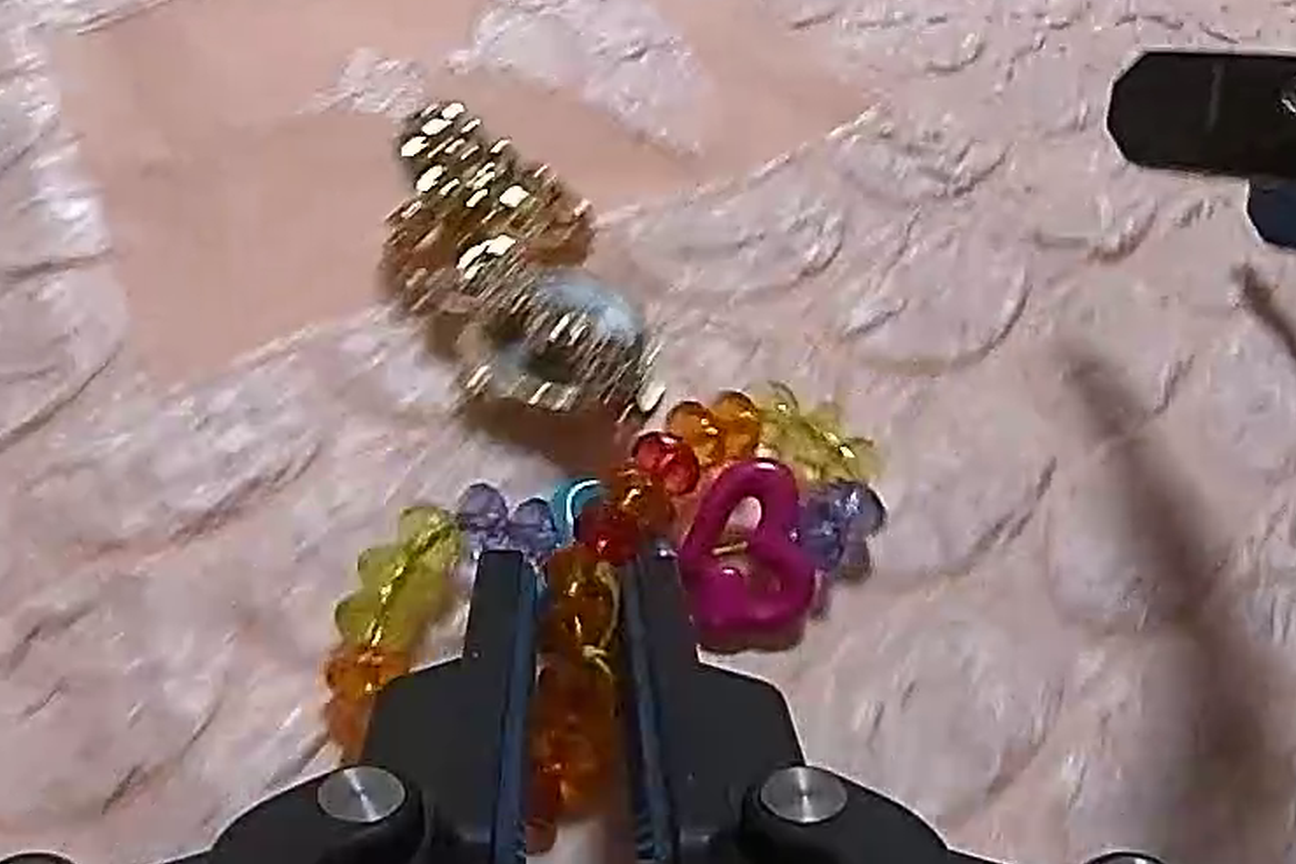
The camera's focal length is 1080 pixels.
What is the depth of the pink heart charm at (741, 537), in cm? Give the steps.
Physical size: about 2.2 cm
Opposite edges: (726, 466), (763, 641)
Size in pixels = sqrt((763 - 726)^2 + (641 - 466)^2) = 179 px
Depth = focal length * physical size / size in pixels = 1080 * 2.2 / 179 = 13.3 cm
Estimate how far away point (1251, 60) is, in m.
0.13
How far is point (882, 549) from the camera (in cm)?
13.9
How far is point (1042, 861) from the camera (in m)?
0.11
